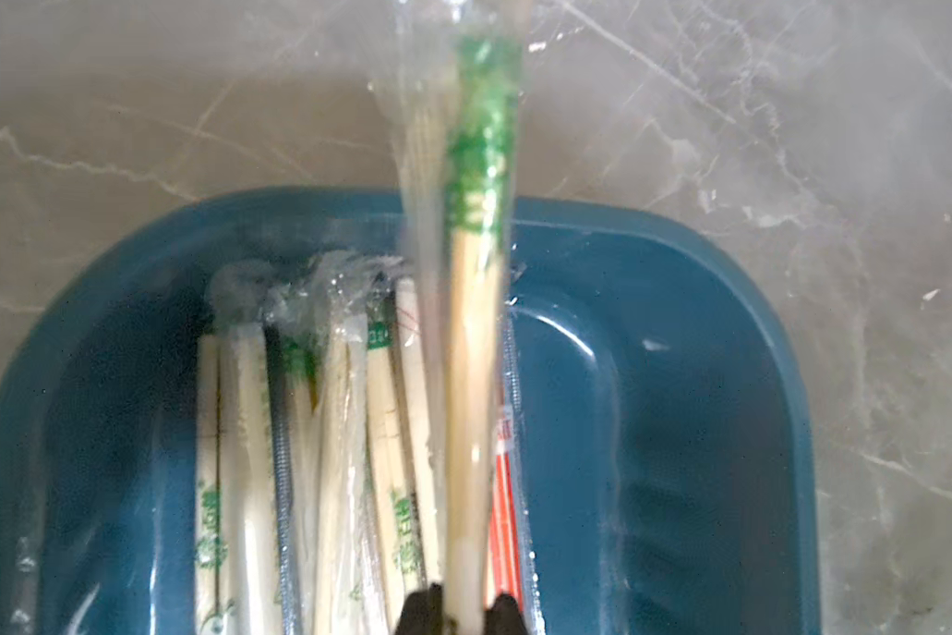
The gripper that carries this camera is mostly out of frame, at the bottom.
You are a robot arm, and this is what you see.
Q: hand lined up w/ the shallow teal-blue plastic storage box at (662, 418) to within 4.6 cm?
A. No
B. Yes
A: A
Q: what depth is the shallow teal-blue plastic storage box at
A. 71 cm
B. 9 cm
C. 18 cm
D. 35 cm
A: C
